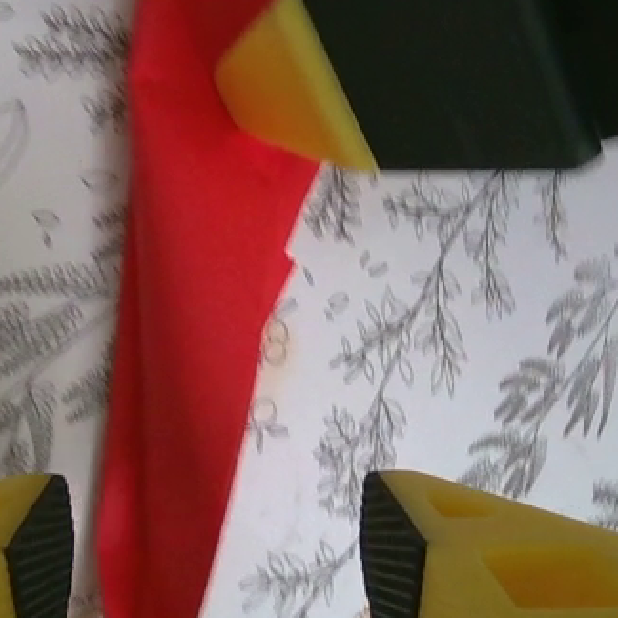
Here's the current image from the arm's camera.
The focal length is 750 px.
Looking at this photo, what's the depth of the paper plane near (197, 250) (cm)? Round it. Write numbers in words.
fourteen centimetres
